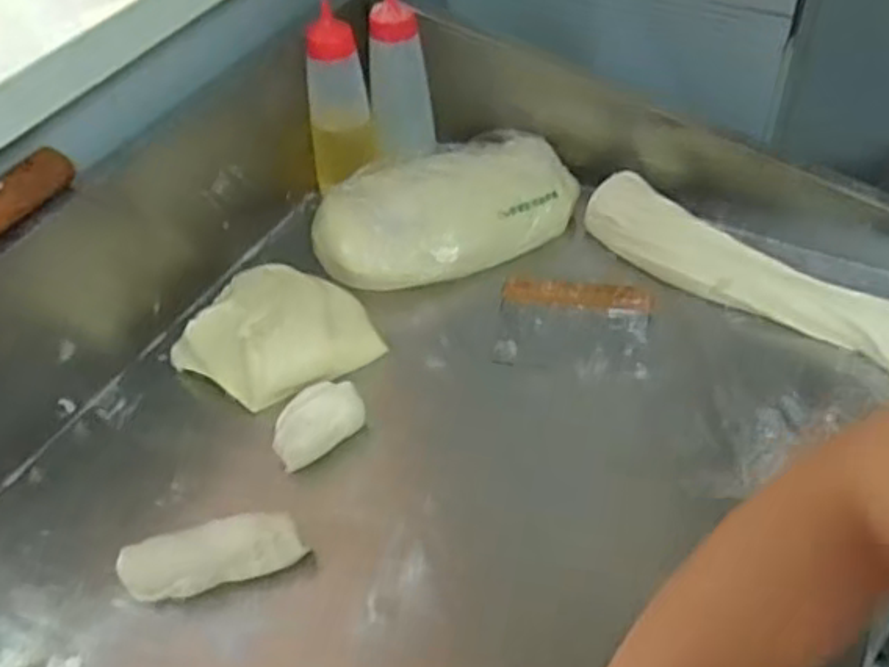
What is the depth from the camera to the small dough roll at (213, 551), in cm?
66.1
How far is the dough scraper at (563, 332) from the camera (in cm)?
85.5
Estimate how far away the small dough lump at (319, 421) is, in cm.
75.8
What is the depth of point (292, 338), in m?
0.80
